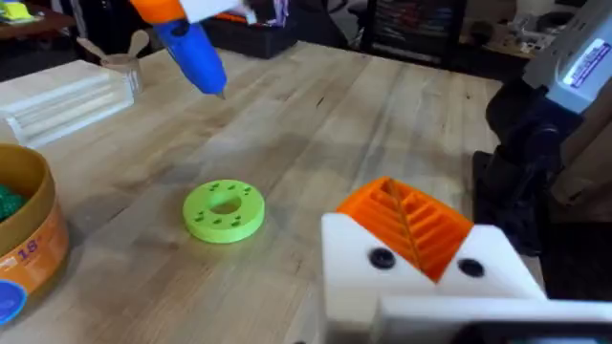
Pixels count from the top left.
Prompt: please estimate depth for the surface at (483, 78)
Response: About 87.8 cm.

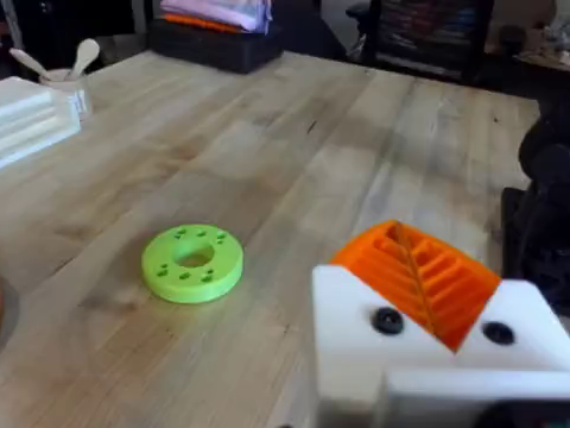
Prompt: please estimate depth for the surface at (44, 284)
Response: About 37.8 cm.

